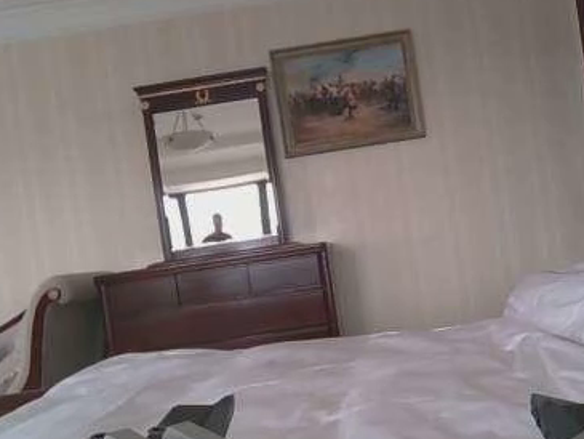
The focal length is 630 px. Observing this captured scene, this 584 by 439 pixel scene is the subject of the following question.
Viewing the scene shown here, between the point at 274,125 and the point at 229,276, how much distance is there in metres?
0.962

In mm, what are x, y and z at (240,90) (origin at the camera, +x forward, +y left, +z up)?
(3588, 275, 710)

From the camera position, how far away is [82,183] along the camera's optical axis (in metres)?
3.722

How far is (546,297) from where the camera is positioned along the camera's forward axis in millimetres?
1311

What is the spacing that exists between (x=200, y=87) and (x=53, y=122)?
2.915 feet

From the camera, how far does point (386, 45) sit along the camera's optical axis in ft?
11.682

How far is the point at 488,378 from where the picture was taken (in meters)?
0.854

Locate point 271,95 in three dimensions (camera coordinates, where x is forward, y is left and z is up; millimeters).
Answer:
(3618, 108, 693)

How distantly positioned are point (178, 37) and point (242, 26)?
0.368 metres

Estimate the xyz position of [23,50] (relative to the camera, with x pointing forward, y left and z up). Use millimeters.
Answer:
(3789, 1515, 952)

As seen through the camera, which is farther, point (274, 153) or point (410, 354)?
point (274, 153)

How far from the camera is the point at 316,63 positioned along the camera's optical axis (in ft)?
11.797

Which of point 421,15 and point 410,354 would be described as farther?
point 421,15

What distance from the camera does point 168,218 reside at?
3.610 metres

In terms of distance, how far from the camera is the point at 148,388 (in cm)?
115.0

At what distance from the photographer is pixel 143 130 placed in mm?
3695

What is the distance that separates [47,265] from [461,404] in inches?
133.03

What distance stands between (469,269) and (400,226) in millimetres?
460

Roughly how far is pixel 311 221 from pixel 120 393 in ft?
8.083

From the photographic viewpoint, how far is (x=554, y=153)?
135.37 inches
